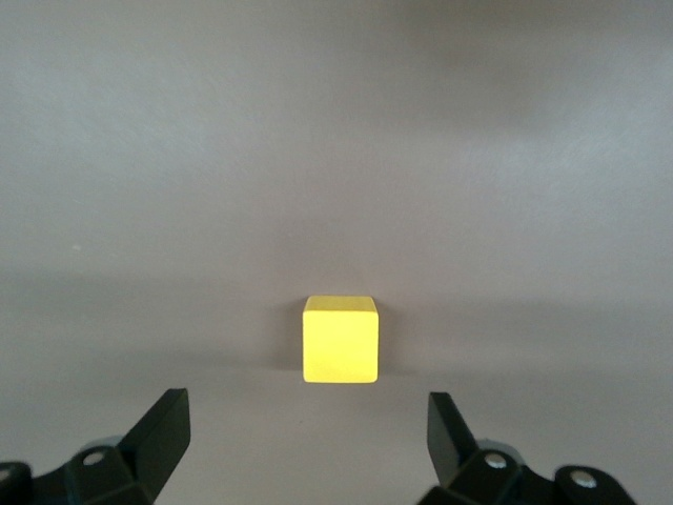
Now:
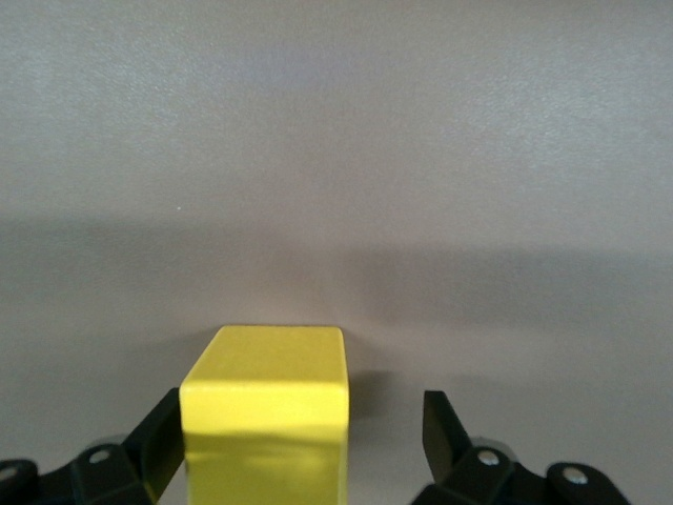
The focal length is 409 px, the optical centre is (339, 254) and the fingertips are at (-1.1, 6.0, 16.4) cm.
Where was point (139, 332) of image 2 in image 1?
[266, 300]
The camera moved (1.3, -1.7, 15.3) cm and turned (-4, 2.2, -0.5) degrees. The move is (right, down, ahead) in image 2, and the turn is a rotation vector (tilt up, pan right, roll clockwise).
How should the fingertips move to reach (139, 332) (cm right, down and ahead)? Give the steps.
Match in image 1: (266, 300)
Lens distortion: small
Corrected for the turn = (266, 300) rotated by (4, -2.2, 0.5) degrees = (250, 271)
Shift in x = 250 - 139 = 111 px
Pixels from centre = 250 - 339 = -89 px
Depth = (focal length × move right - pixels from centre × move ahead) / shift = (409 × 1.3 - (-89) × 15.3) / 111 = (531.7 - (-1361.7)) / 111 = 1893.4 / 111 = 17.1 cm
Right of the camera = (x - centre x) × depth / focal length = (139 - 339) × 17.1 / 409 = -8.4 cm
Down from the camera = (y - centre y) × depth / focal length = (332 - 254) × 17.1 / 409 = 3.3 cm
From the fingertips = (right, down, depth) - fingertips = (-8.4, 3.3, 17.1) - (-1.1, 6.0, 16.4) = (-7.3, -2.7, 0.7) cm
Is that point where the fingertips would close? no
